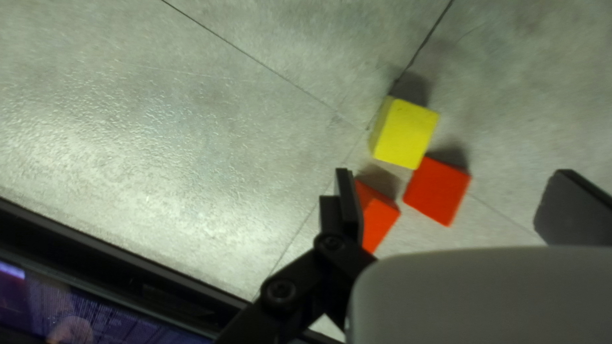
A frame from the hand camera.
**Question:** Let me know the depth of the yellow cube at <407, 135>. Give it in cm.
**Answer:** The camera is separated from the yellow cube at <407, 135> by 21.5 centimeters.

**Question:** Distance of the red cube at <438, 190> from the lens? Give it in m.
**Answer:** From where the picture was taken, the red cube at <438, 190> is about 0.242 meters away.

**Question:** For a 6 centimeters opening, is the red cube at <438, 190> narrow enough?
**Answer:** Yes.

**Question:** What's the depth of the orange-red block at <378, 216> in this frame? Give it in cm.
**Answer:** From the lens, the orange-red block at <378, 216> is about 23.4 centimeters away.

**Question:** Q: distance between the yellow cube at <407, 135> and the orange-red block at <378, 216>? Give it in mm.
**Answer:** Between the yellow cube at <407, 135> and the orange-red block at <378, 216>, the distance is 59 millimeters.

